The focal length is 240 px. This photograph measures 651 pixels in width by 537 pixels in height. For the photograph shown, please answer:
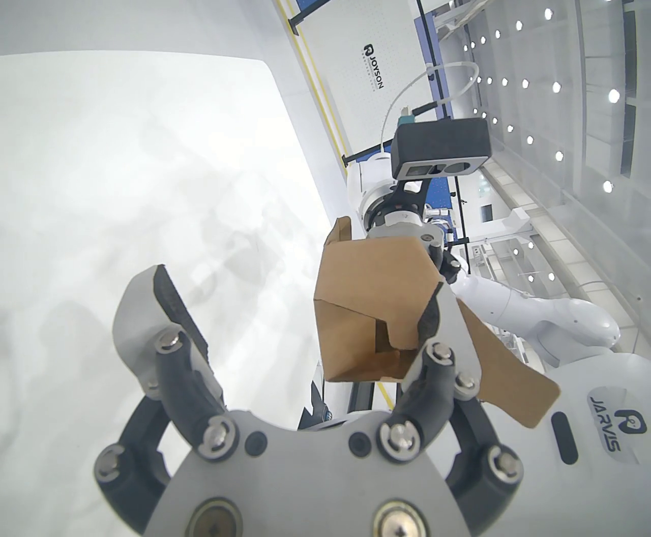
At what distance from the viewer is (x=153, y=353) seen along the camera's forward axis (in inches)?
2.95

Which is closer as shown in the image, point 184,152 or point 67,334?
point 67,334

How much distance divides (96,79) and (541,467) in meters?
0.701

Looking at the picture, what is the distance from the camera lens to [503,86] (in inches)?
192.04

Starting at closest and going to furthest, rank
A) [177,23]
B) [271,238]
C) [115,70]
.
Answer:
[115,70], [271,238], [177,23]

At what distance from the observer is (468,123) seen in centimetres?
16.6

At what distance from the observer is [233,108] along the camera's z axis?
41.3 centimetres

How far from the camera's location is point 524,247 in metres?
5.052

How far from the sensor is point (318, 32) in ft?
7.435

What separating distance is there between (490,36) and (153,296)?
775.7 cm

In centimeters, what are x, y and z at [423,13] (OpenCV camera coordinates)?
(99.2, -228.5, 195.0)

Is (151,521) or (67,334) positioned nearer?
(151,521)

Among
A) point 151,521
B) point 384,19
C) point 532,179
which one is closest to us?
point 151,521

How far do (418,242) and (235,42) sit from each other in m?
1.992

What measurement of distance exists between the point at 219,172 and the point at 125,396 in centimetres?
30.7

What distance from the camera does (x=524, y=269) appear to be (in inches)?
192.84

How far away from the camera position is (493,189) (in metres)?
5.402

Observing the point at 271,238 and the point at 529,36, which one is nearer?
the point at 271,238

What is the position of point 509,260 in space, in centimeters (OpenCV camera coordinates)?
(434.2, -26.9, 514.8)

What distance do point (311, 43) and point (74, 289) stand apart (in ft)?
10.412

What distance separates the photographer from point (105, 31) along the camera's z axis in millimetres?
774

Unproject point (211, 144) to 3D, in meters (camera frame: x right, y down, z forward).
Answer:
(-0.149, -0.192, 0.358)

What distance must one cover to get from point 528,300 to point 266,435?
2.043 ft
